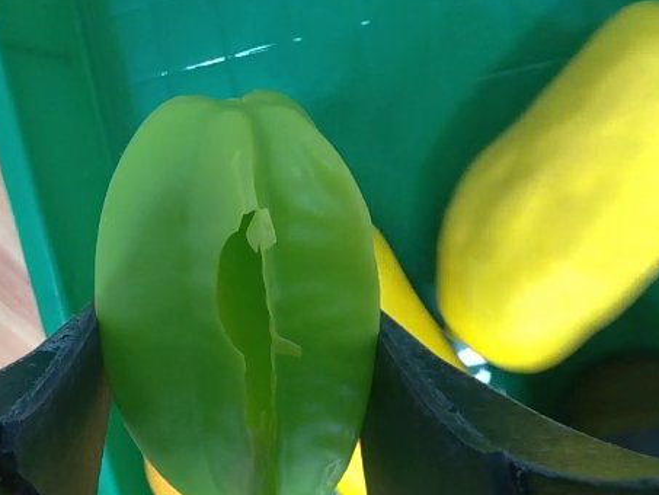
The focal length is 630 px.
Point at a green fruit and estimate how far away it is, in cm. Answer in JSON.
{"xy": [234, 245], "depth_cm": 10.8}
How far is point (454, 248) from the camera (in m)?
0.204
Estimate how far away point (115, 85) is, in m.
0.252
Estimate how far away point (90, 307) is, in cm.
13.3
